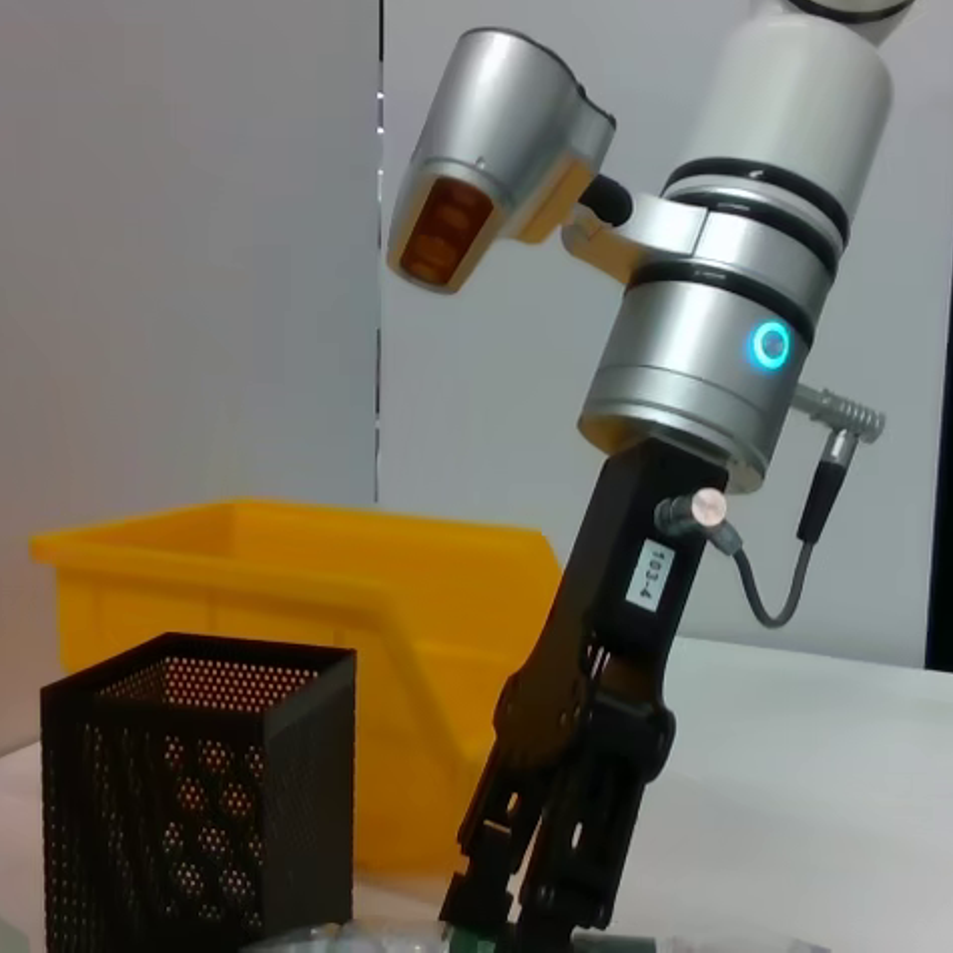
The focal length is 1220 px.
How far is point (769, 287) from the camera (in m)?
0.34
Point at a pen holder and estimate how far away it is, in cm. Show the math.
Pixel: (199, 813)
Endpoints: (41, 793), (354, 793)
Size in pixels = 354 - 41 = 313 px
Actual size ≈ 9.8 cm
Distance from the camera = focal length × actual size / size in pixels = 1220 × 9.8 / 313 = 38.2 cm
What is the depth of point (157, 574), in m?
0.50
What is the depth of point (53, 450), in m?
0.62
